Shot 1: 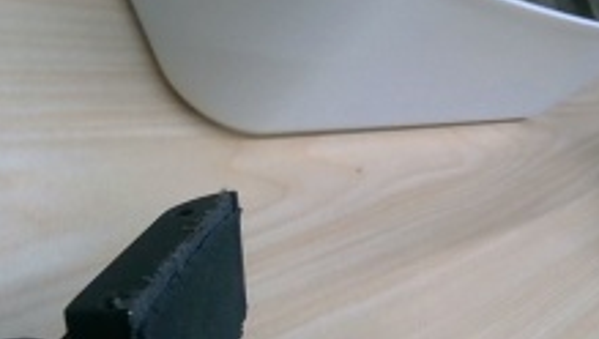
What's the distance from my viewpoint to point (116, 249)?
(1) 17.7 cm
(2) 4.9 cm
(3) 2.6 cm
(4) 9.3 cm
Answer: 1
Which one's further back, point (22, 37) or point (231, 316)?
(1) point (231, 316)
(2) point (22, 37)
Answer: 2
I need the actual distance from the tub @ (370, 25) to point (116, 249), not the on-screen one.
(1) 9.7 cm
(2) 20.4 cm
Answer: 1
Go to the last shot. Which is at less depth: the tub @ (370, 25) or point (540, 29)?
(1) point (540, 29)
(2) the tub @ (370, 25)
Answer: 2
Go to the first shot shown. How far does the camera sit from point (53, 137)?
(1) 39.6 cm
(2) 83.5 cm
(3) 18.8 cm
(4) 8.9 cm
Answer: 3
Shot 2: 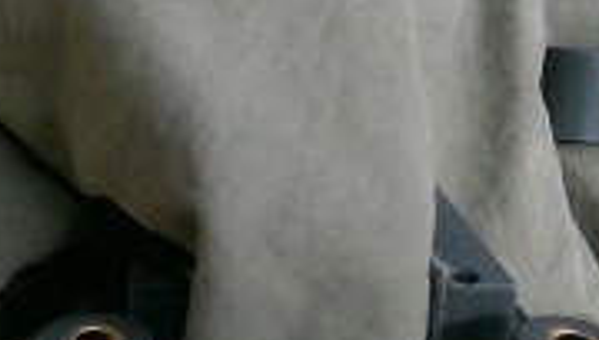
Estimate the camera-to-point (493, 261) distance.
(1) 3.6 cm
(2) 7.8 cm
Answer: 2
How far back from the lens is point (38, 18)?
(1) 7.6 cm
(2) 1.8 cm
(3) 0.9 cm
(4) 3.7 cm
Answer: 1
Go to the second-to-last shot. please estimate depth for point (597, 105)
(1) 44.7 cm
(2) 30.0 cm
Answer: 1
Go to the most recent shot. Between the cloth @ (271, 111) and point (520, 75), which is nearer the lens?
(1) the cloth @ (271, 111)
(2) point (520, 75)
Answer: 1
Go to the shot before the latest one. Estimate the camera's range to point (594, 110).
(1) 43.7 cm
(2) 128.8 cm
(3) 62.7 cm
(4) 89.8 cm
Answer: 1
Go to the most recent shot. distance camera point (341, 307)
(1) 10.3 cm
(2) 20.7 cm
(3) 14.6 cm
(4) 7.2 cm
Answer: 4
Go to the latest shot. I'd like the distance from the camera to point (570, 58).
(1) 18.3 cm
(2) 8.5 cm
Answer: 1
